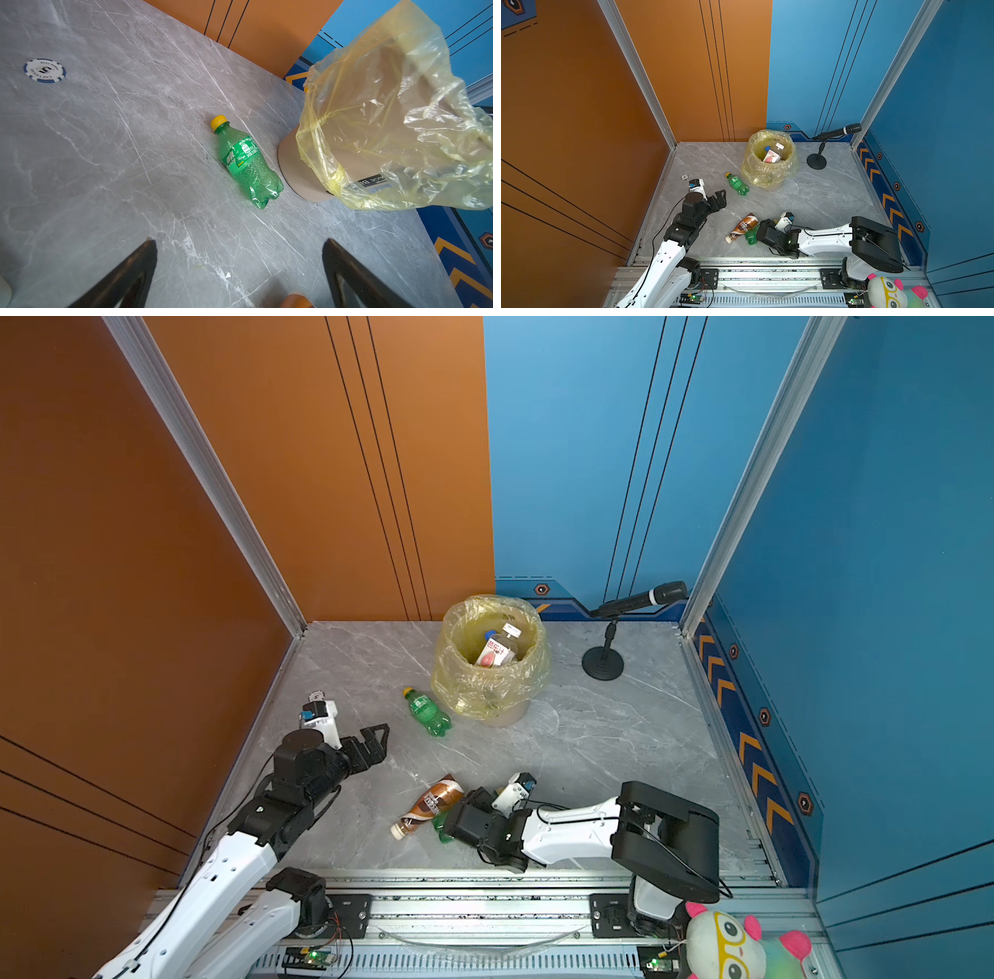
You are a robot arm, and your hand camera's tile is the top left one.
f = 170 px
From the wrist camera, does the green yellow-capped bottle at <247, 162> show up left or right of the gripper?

Going by the photo, right.

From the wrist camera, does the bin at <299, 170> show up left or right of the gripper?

Going by the photo, right.

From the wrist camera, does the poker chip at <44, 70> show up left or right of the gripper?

Going by the photo, left.

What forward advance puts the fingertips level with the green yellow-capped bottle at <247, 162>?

Roughly 16.9 cm.

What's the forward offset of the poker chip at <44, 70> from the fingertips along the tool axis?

20.3 cm from the fingertips.

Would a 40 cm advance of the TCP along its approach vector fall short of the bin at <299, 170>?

nope

